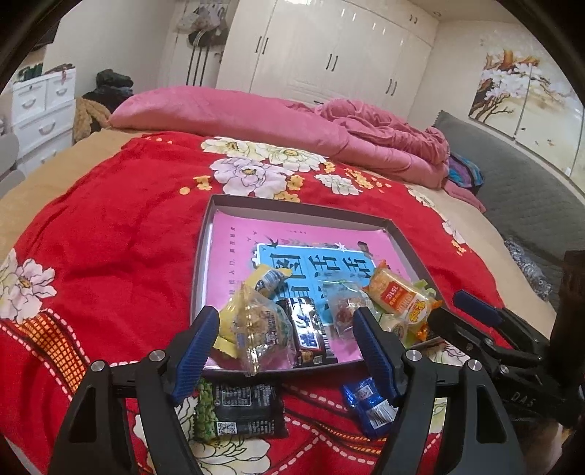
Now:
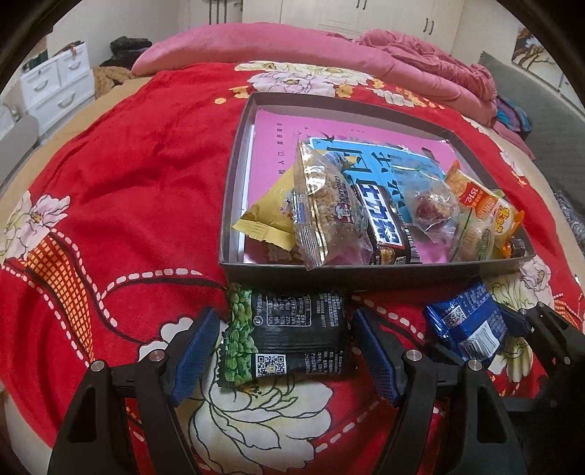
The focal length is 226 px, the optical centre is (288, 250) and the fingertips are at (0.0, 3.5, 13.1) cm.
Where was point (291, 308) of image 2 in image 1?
[237, 395]
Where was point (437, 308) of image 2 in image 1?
[350, 387]
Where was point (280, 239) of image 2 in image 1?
[229, 349]
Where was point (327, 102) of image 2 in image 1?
[276, 204]
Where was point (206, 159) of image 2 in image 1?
[171, 263]
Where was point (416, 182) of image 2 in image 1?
[339, 293]
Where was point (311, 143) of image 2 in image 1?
[258, 252]
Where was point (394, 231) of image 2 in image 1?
[314, 338]
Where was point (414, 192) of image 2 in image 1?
[336, 300]
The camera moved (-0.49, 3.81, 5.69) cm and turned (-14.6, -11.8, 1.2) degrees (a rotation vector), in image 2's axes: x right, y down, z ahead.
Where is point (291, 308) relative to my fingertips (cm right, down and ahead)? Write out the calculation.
Match in image 1: (237, 395)
Lens distortion: too large to triangulate
Depth by eye ~ 10.0 cm
Right of the camera = (x - centre x) * depth / focal length = (291 - 288) * 10.0 / 226 = 0.1 cm
Down from the camera = (y - centre y) * depth / focal length = (308 - 250) * 10.0 / 226 = 2.6 cm
Offset = (right, down, depth) - fingertips = (0.1, 2.6, 10.0) - (0.0, 3.5, 13.1) = (0.1, -0.9, -3.1) cm
Between the fingers? maybe
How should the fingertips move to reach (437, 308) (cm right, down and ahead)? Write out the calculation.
Match in image 1: (350, 387)
Lens distortion: too large to triangulate
Depth by eye ~ 11.8 cm
Right of the camera ~ 9.6 cm
Down from the camera ~ 3.7 cm
Offset = (right, down, depth) - fingertips = (9.6, 3.7, 11.8) - (0.0, 3.5, 13.1) = (9.6, 0.2, -1.3) cm
Between the fingers? no
